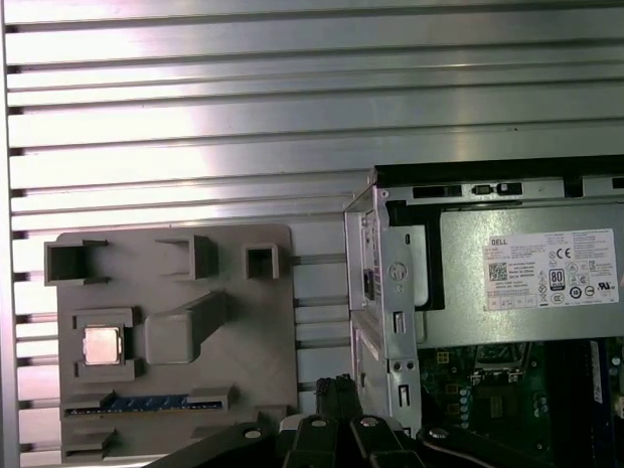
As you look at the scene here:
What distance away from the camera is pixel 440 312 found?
0.725ft

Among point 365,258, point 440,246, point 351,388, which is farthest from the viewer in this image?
point 365,258

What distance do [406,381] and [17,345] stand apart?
36.9 cm

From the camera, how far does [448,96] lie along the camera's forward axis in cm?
39.1

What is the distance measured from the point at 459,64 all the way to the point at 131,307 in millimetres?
391

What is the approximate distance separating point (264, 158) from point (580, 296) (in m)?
0.278

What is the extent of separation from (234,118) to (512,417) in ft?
1.254

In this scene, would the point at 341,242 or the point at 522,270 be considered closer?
the point at 522,270

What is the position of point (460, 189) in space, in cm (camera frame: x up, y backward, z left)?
(2.4, -21.5, -8.1)

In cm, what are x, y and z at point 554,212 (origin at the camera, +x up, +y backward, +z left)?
(1.2, -22.5, -13.8)

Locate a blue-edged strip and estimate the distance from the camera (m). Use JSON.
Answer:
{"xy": [156, 402], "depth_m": 0.352}

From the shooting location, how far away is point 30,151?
382 mm

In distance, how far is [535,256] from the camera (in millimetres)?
224

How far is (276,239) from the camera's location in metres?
0.377

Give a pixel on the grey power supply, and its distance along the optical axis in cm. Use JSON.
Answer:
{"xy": [524, 292], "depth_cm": 22.3}

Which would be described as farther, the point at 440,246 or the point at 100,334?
the point at 100,334

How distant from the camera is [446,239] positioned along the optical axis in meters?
0.222

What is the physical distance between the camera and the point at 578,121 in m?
0.393

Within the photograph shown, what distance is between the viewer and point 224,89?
38.7cm

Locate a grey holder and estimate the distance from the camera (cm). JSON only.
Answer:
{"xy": [243, 332], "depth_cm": 37.1}

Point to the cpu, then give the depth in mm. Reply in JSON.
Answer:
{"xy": [103, 346], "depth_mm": 354}
